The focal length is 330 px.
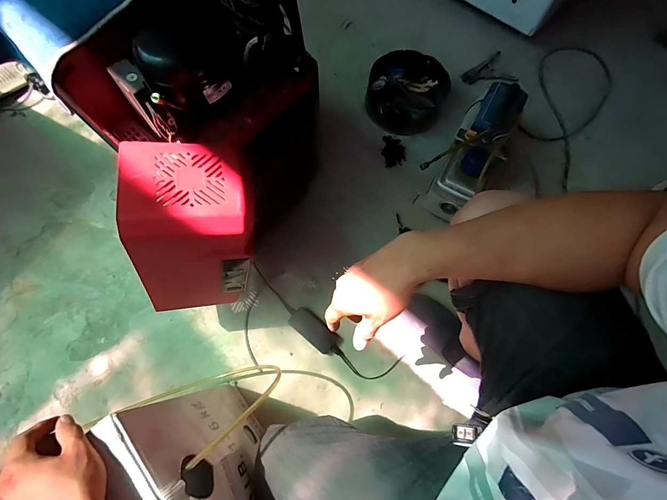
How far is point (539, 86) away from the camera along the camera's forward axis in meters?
1.05

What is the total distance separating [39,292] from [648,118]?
1746 millimetres

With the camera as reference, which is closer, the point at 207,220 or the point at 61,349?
the point at 207,220

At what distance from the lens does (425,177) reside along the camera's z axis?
0.99 meters

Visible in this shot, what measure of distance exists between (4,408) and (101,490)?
68.8 cm

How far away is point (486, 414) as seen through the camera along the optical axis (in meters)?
0.45

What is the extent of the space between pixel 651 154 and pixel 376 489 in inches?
47.19

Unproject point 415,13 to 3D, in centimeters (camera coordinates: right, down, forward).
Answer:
(28.4, -82.1, 114.6)

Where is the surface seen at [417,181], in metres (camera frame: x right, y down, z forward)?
(0.250, -0.205, 0.989)

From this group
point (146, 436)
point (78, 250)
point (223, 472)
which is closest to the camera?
point (146, 436)

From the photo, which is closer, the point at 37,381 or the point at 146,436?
the point at 146,436

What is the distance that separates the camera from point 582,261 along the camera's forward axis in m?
0.30

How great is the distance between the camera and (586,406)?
242 mm

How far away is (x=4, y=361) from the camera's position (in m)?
0.81

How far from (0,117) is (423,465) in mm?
1471

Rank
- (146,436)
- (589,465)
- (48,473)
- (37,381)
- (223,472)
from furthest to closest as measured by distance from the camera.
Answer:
(37,381)
(223,472)
(146,436)
(48,473)
(589,465)

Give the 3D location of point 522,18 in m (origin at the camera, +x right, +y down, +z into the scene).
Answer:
(0.581, -0.714, 1.018)

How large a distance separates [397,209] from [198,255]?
57.4 cm

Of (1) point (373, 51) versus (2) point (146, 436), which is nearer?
(2) point (146, 436)

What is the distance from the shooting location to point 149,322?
828 millimetres

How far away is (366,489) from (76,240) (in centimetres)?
95.8

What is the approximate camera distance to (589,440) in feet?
0.68

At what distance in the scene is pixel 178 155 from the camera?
48.3 centimetres
